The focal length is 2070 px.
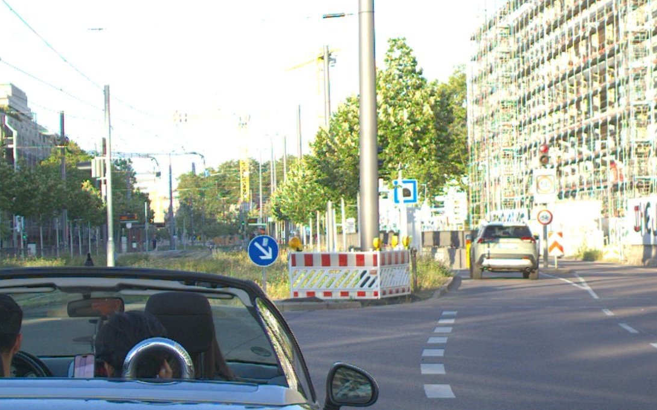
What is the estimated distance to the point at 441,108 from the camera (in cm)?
4676

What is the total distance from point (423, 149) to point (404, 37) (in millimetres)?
2641

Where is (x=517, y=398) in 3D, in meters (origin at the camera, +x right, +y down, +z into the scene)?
(1.70, 1.74, 18.61)

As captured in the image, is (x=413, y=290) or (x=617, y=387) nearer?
(x=617, y=387)

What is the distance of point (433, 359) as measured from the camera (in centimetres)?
2417

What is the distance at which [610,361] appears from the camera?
2370 cm

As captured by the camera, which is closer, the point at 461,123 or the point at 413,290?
the point at 413,290

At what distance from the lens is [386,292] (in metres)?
41.8

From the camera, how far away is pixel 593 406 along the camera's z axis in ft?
58.6

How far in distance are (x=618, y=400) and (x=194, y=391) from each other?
13.2 meters

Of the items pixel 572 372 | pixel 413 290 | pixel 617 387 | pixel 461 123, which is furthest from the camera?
pixel 461 123

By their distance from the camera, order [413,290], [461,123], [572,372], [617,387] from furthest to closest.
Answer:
[461,123], [413,290], [572,372], [617,387]

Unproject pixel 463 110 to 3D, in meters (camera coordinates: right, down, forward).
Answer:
(3.08, -2.15, 47.43)

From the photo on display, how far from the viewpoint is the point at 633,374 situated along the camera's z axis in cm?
2167

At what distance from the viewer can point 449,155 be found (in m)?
46.8

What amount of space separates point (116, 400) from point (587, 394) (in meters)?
13.7

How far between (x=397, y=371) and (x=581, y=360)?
10.0ft

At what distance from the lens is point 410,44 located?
156 feet

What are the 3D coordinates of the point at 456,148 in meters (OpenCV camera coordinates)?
(2.89, -1.28, 46.78)

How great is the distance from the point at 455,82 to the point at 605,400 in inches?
1141

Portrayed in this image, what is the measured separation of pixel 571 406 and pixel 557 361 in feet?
19.5

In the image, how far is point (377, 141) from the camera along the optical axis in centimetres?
4704
